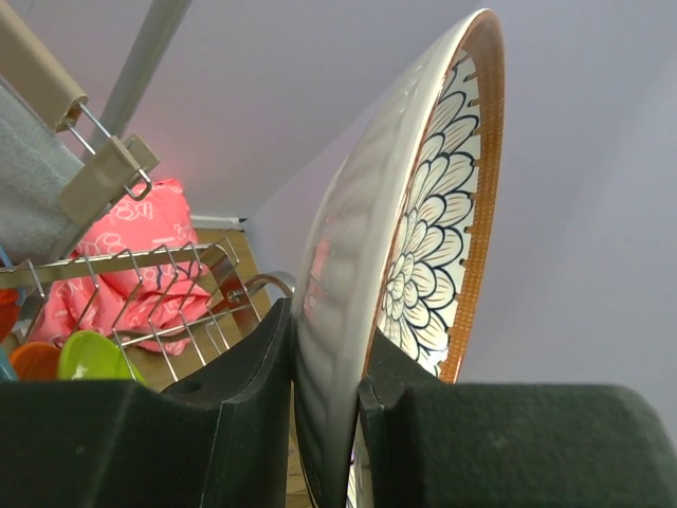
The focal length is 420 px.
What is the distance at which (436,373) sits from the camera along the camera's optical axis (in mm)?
242

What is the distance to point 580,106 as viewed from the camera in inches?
24.55

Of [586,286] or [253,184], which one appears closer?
[586,286]

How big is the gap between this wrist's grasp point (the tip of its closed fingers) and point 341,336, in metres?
0.06

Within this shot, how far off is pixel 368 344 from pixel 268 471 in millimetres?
38

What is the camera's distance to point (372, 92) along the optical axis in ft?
2.61

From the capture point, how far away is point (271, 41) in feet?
1.93

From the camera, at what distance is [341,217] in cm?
10.4

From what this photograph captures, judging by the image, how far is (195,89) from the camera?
60.5 centimetres

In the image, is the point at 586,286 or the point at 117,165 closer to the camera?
the point at 117,165

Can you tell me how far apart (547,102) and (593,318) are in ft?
1.12

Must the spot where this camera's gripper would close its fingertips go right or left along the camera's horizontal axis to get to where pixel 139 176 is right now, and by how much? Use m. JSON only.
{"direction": "left", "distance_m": 0.100}

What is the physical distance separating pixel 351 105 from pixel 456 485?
83.1 cm

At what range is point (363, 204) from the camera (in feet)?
0.31

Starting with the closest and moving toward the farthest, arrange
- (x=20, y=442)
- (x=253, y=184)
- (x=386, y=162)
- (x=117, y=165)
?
(x=20, y=442) < (x=386, y=162) < (x=117, y=165) < (x=253, y=184)

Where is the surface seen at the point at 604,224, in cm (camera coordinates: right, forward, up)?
(39.2, 61.1, 5.1)

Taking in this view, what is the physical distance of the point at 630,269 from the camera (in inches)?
23.38

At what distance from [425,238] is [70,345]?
0.21 metres

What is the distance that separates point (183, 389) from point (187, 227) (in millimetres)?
737

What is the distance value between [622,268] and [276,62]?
0.60m

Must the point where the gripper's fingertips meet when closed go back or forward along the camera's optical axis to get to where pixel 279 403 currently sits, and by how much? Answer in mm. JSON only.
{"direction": "back", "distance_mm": 44}

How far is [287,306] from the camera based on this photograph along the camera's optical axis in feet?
0.45

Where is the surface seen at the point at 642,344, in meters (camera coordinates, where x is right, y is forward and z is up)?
(0.432, 0.587, -0.122)

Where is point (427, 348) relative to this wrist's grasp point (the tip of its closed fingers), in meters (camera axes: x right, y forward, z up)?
(0.057, 0.093, -0.034)

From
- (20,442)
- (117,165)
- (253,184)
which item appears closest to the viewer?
(20,442)

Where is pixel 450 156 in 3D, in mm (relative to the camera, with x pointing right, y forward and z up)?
(56, 214, 53)
